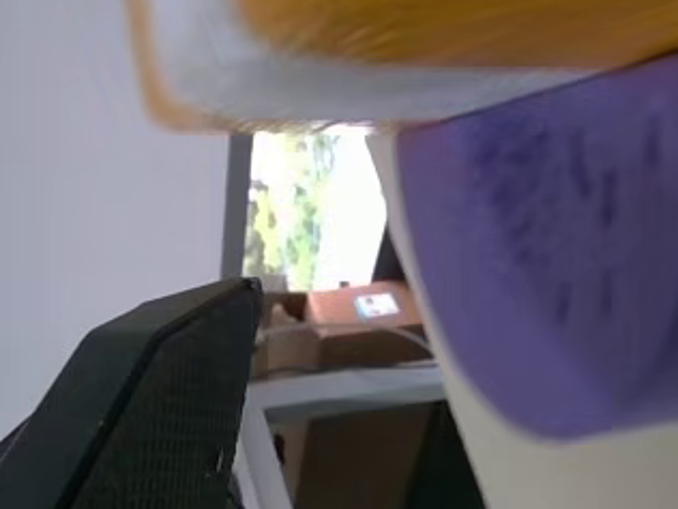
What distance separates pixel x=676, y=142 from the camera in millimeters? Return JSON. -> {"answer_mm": 82}
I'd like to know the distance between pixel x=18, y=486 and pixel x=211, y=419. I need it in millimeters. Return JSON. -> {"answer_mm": 25}
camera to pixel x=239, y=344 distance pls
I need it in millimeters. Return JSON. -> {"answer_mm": 97}
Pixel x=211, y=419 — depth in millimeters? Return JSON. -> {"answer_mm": 87}
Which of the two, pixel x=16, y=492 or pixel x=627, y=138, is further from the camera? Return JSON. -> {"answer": "pixel x=627, y=138"}
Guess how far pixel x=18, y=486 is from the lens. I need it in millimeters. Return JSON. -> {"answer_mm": 65}
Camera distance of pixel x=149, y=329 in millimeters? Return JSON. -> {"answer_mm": 80}
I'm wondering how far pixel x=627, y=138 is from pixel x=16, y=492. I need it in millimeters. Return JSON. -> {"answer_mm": 66}
